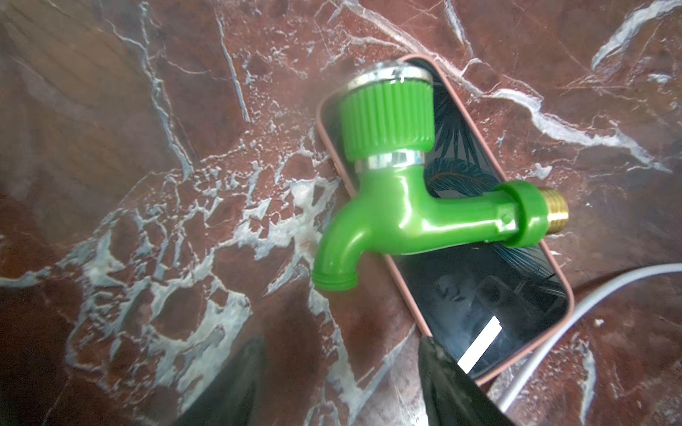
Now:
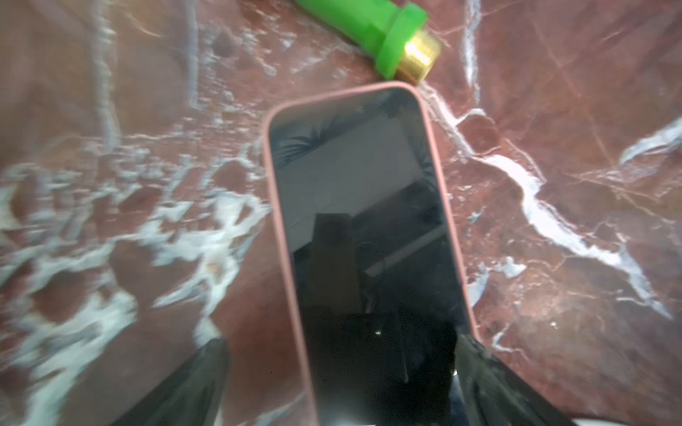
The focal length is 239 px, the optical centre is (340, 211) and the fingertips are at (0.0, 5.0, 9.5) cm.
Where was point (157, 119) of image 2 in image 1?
[220, 140]
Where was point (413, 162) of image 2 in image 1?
[437, 113]
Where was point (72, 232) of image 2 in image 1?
[173, 255]
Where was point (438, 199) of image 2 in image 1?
[471, 135]
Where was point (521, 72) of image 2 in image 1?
[497, 22]
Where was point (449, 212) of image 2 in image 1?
[483, 142]
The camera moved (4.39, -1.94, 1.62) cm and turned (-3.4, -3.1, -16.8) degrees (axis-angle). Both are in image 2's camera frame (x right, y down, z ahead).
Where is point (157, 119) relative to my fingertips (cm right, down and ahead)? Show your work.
Same point in image 1: (220, 140)
Lens distortion: small
Corrected for the turn = (220, 140) rotated by (3.4, 3.1, 16.8) degrees = (260, 96)
Disparity in x = 260 - 157 = 103 px
Pixels from centre = 260 - 340 = -80 px
Depth = (focal length * move right - pixels from centre * move ahead) / disparity = (239 * 4.39 - (-80) * 1.62) / 103 = (1049.21 - (-129.6)) / 103 = 1178.81 / 103 = 11.4 cm
Right of the camera: about -8.7 cm
Down from the camera: about -4.2 cm
Offset = (right, down, depth) - fingertips = (-8.7, -4.2, 11.4) - (0.0, 5.0, 9.5) = (-8.7, -9.2, 1.9) cm
Between the fingers? no
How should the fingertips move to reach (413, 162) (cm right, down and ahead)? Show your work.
Same point in image 1: (437, 113)
Lens distortion: small
Corrected for the turn = (437, 113) rotated by (3.4, 3.1, 16.8) degrees = (483, 129)
Disparity in x = 483 - 413 = 70 px
Pixels from centre = 483 - 340 = 143 px
Depth = (focal length * move right - pixels from centre * move ahead) / disparity = (239 * 4.39 - 143 * 1.62) / 70 = (1049.21 - 231.66) / 70 = 817.55 / 70 = 11.7 cm
Right of the camera = (x - centre x) * depth / focal length = (413 - 340) * 11.7 / 239 = 3.6 cm
Down from the camera = (y - centre y) * depth / focal length = (162 - 211) * 11.7 / 239 = -2.4 cm
Offset = (right, down, depth) - fingertips = (3.6, -2.4, 11.7) - (0.0, 5.0, 9.5) = (3.6, -7.4, 2.2) cm
Between the fingers? no
